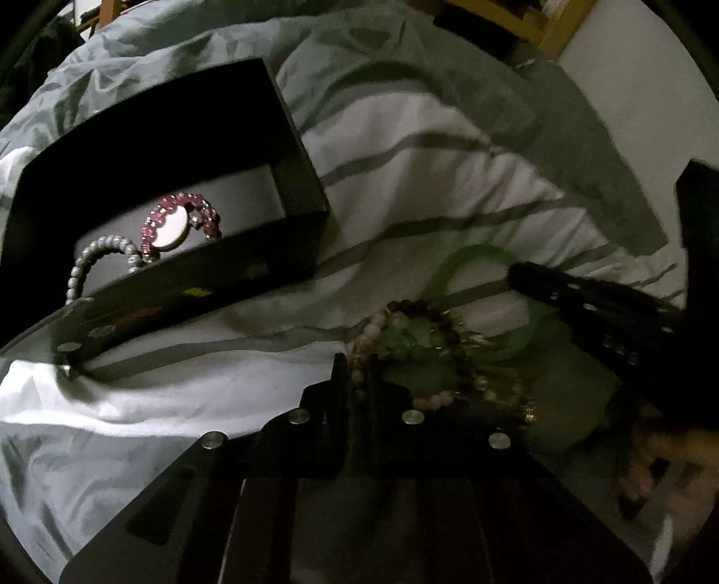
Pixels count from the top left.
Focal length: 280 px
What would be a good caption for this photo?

Beaded jewelry in and beside a black box, with black grippers close by.

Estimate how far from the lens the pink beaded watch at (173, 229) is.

130 millimetres

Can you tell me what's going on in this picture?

Black grippers are positioned over striped bedding where a pale green ring and several beaded bracelets lie, next to an open black box holding more beaded jewelry.

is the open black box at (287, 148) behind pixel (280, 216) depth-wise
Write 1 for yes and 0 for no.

0

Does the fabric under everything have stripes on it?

Yes, the fabric has dark stripes on a lighter background.

